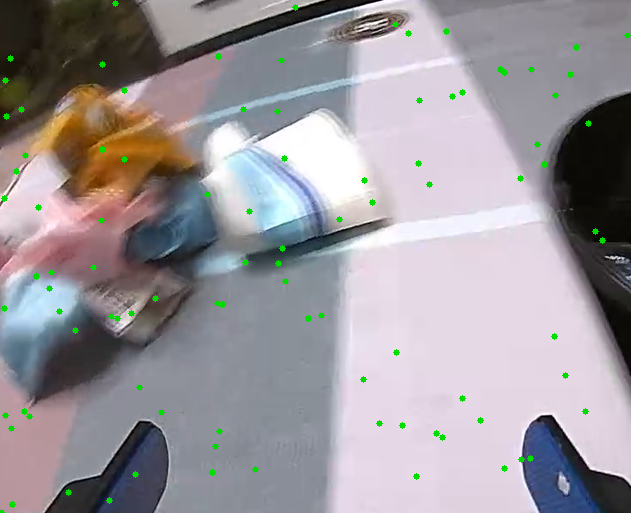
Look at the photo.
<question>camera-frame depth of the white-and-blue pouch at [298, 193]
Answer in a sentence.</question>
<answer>The white-and-blue pouch at [298, 193] lies at roughly 11.5 inches from the camera.</answer>
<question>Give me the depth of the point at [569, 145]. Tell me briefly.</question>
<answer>The point at [569, 145] sits 11.2 inches from the camera.</answer>
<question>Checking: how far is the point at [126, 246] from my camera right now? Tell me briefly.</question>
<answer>The scene depth at the point at [126, 246] is 11.1 inches.</answer>
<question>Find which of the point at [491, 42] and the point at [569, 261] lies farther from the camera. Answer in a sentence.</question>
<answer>Of the point at [491, 42] and the point at [569, 261], the camera is farther from the point at [491, 42].</answer>
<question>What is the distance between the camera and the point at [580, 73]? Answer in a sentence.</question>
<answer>The camera's distance to the point at [580, 73] comes out to 44.5 inches.</answer>
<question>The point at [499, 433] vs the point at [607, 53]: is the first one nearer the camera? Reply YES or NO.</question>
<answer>YES</answer>
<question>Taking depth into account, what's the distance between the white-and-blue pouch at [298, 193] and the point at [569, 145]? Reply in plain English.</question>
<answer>Straight-line distance, the white-and-blue pouch at [298, 193] to the point at [569, 145]: 6.5 inches.</answer>
